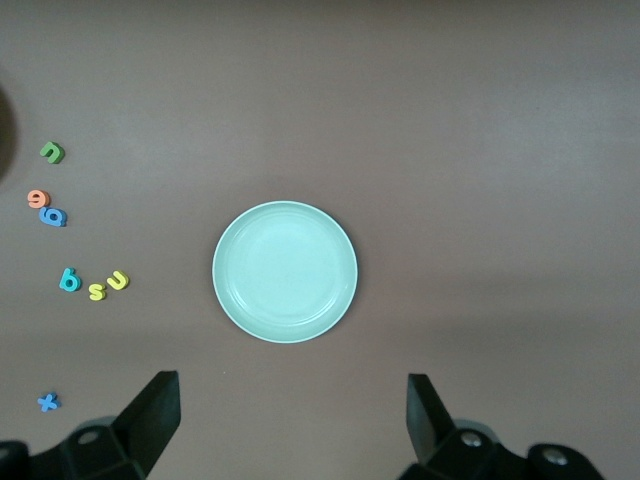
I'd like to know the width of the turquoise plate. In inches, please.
It measures about 7.8 inches.
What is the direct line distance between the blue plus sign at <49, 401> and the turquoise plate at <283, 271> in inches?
Best guess: 16.1 inches.
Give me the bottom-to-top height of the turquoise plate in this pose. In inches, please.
Its top is 0.8 inches up.
